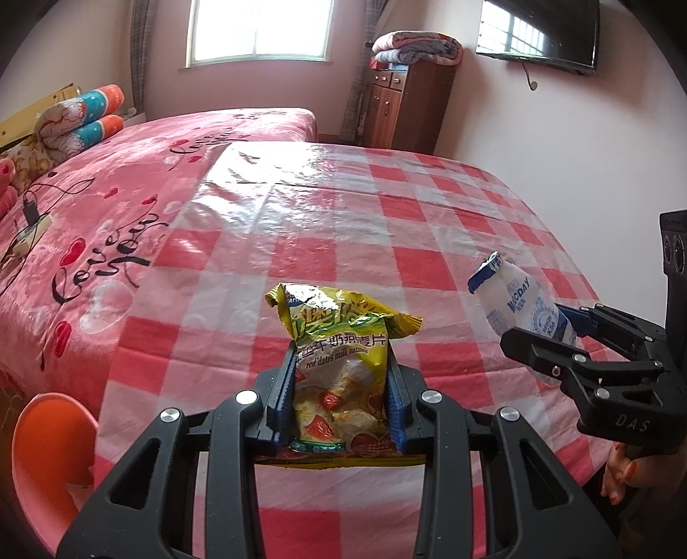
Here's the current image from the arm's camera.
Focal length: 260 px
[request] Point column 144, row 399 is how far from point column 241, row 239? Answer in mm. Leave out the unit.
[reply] 164
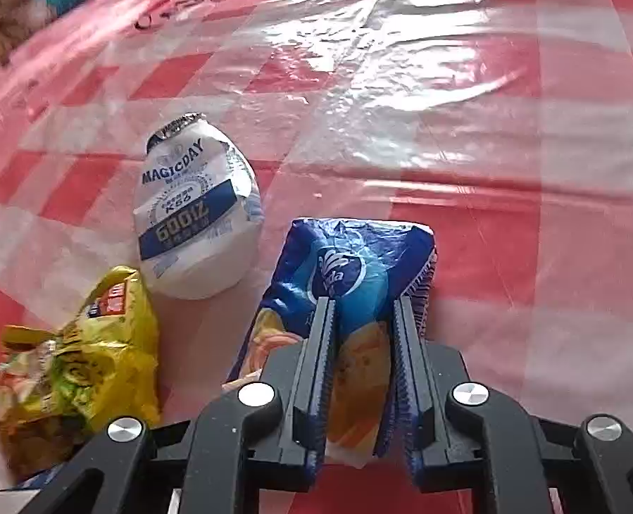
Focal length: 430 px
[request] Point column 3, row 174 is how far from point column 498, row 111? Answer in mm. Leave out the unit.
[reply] 377
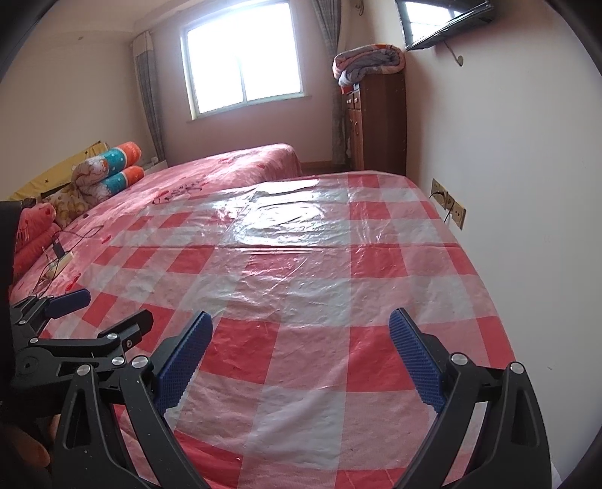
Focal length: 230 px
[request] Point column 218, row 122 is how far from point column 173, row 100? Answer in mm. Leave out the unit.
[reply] 753
